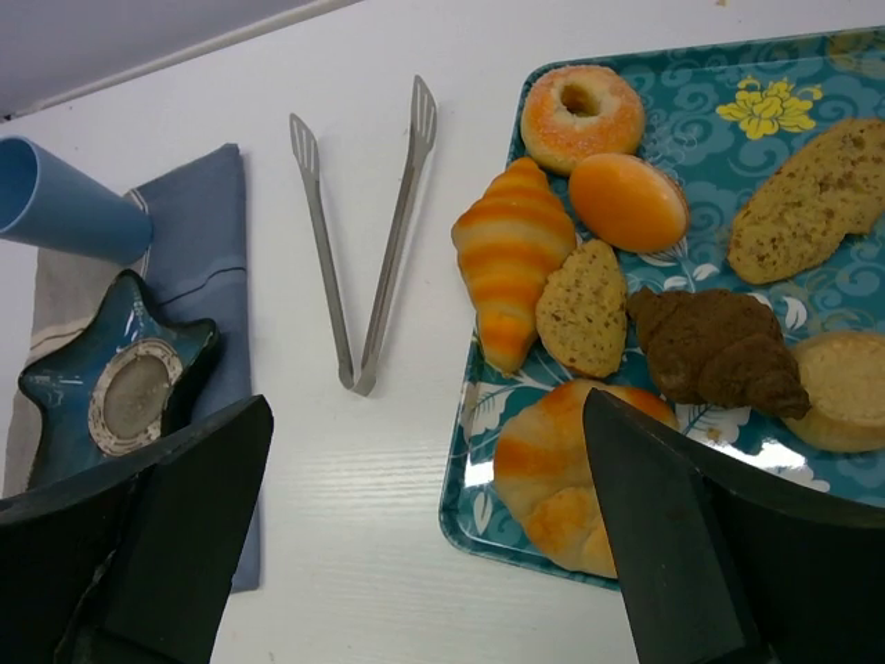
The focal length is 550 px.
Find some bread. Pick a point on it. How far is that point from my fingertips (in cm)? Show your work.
Where the fingertips would meet: at (426, 406), depth: about 14.9 cm
Bread: at (824, 197), depth: about 31.3 cm
Ahead = object depth - fingertip depth = 31.3 - 14.9 = 16.4 cm
Right of the fingertips: about 22.5 cm
Down from the fingertips: about -10.0 cm
Distance = sqrt(ahead^2 + right^2 + down^2) = sqrt(16.4^2 + 22.5^2 + (-10.0)^2) = 29.6 cm
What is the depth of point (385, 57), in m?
0.54
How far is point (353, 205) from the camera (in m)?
0.48
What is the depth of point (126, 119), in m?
0.66
